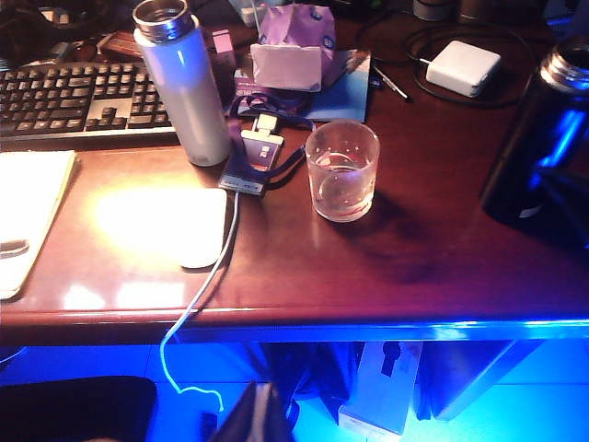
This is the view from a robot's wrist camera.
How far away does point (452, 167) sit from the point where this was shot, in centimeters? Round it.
53 cm
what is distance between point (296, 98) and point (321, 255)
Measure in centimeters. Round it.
26 cm
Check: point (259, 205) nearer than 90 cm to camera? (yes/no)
Yes
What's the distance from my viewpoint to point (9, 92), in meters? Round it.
0.63 m
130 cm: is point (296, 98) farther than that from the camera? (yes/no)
No
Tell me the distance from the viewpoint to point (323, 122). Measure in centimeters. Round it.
59 cm
